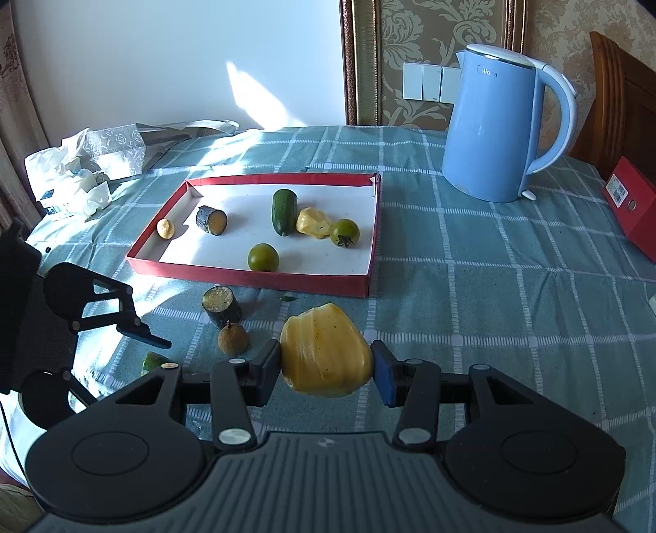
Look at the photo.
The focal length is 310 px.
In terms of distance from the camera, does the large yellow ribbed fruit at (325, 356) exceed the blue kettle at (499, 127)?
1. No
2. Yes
1

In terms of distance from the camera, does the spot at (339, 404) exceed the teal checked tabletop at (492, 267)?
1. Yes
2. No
2

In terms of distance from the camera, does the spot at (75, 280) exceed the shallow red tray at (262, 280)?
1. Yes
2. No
2

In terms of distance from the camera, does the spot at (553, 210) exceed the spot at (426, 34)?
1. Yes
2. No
2

